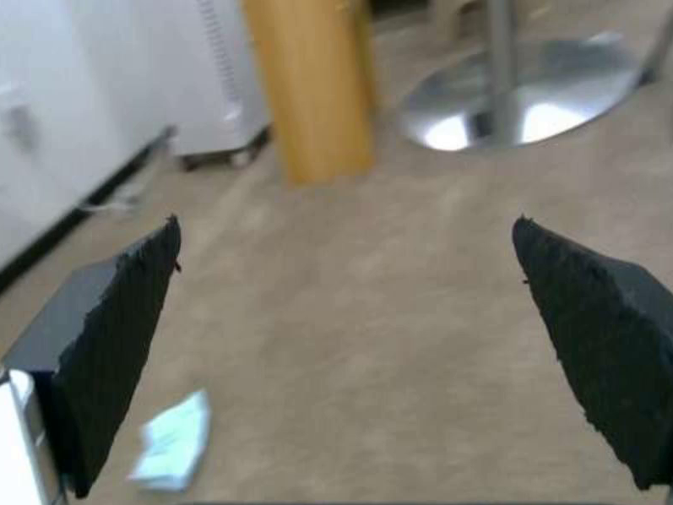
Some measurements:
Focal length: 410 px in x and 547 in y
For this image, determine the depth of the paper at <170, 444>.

About 23.5 inches.

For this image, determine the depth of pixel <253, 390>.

About 25.7 inches.

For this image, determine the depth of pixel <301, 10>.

About 35.0 inches.

